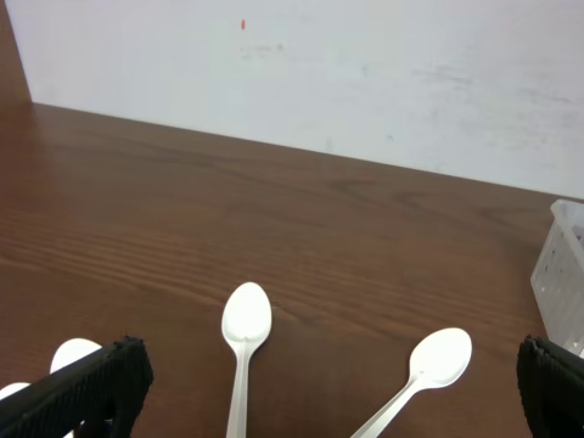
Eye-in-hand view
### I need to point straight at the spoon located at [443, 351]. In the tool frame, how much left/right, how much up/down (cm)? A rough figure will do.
9 centimeters to the right, then 15 centimeters down.

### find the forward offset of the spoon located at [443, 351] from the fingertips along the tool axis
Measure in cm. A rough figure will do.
16 centimeters.

